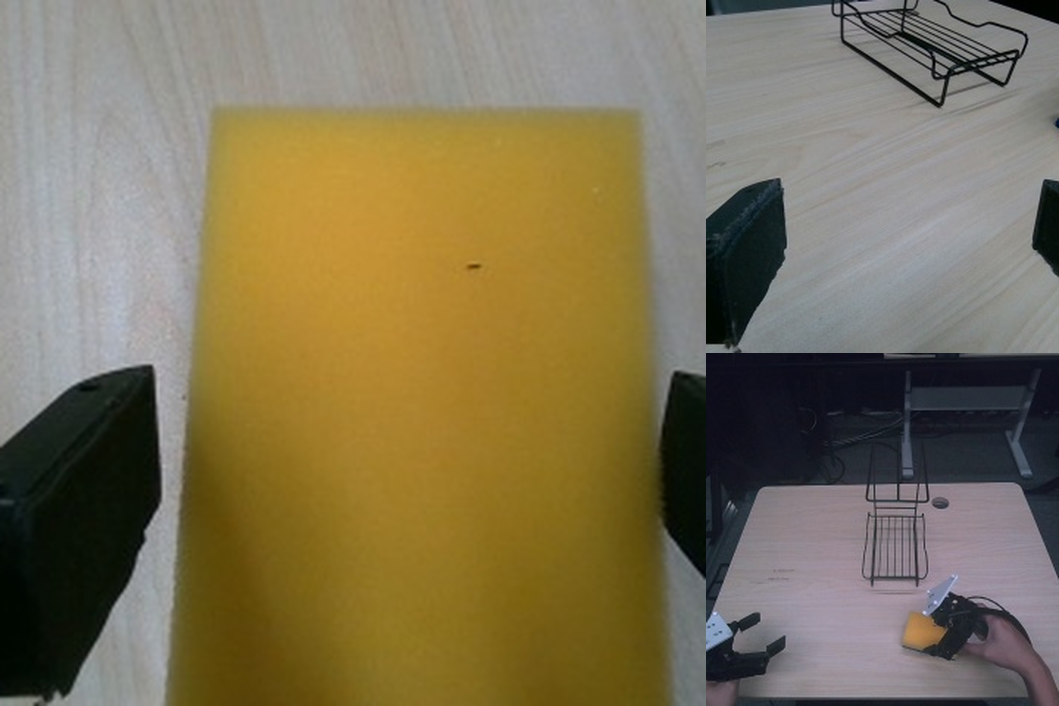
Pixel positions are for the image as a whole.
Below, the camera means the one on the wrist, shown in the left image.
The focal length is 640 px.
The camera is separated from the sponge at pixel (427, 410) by ninety-four millimetres.
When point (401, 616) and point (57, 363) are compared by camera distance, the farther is point (57, 363).
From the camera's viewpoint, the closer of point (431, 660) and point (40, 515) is point (40, 515).
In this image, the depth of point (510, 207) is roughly ninety-nine millimetres.
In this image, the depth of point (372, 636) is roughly eighty-eight millimetres.
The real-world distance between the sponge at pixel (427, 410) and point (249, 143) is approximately fifty-one millimetres.
